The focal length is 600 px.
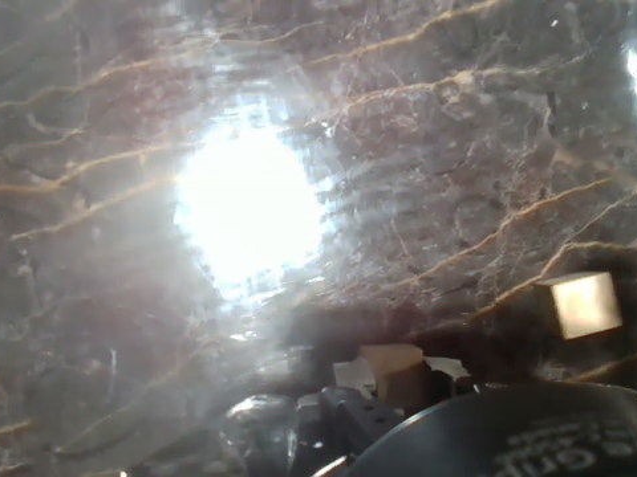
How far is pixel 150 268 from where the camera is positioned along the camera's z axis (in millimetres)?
228

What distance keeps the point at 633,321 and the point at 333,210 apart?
0.122m

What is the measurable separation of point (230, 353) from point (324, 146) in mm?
88

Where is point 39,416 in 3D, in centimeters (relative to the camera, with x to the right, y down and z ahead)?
(-10.6, 6.8, 22.5)

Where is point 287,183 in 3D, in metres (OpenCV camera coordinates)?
(-0.012, -0.021, 0.232)

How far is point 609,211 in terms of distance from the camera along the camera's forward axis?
9.32 inches

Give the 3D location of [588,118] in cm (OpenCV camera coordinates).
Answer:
(10.4, -4.6, 23.7)

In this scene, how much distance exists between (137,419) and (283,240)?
0.088m

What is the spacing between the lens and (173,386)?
22.7cm

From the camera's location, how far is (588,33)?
238 mm

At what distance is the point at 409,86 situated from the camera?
0.771 ft

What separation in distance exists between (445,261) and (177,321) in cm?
10.6

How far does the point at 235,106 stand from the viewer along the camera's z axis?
232mm

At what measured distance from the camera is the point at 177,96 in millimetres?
231

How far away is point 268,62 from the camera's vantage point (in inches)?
9.18

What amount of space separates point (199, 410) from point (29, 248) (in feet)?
0.295

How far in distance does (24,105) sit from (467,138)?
6.75 inches

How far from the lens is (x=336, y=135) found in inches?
9.19
